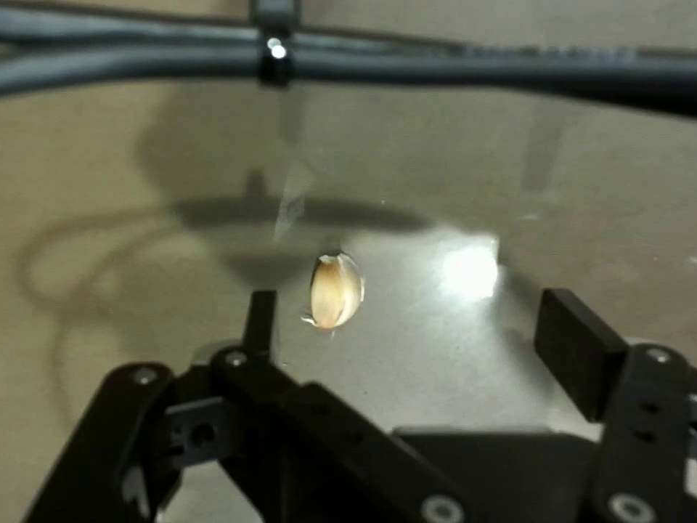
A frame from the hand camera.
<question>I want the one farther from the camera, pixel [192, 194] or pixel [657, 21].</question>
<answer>pixel [192, 194]</answer>
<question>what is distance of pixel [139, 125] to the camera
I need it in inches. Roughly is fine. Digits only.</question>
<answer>8</answer>
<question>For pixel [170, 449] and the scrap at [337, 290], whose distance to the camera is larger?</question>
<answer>scrap at [337, 290]</answer>
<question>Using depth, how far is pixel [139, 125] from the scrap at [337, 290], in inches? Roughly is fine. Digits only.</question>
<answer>4</answer>
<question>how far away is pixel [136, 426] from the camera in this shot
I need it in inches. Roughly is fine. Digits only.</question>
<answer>4</answer>
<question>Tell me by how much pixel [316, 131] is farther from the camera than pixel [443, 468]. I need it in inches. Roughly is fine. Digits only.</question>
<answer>4</answer>
